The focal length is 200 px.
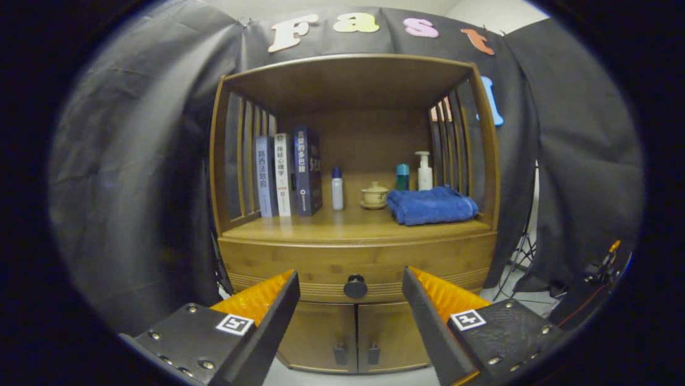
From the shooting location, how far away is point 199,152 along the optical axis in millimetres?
652

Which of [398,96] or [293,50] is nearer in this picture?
[398,96]

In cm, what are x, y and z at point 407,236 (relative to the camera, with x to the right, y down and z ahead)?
(10.7, 8.4, 31.9)

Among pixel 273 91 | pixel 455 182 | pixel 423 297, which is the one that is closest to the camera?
pixel 423 297

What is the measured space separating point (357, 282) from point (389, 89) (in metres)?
0.513

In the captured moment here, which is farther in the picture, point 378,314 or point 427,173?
point 427,173

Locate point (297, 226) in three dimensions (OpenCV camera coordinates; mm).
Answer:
(-96, 81, 415)

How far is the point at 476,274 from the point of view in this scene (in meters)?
0.296

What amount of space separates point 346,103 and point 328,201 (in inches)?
14.55

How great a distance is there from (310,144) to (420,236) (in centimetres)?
39.0

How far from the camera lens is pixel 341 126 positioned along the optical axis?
66.0 cm

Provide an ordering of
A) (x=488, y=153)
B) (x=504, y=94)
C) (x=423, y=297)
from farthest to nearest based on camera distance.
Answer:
(x=504, y=94)
(x=488, y=153)
(x=423, y=297)

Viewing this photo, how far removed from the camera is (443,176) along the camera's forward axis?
550mm

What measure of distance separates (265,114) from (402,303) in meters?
0.670

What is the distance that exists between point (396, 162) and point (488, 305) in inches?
24.74

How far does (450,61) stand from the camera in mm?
283

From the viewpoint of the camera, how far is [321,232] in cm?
37.1

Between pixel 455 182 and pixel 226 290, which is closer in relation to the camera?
pixel 455 182

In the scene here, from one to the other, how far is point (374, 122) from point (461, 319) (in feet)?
2.245

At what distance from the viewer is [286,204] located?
528 millimetres

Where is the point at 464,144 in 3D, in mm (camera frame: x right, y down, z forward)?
(279, -131, 397)

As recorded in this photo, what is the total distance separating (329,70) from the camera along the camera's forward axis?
1.157 ft

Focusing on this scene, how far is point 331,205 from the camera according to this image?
67.4cm
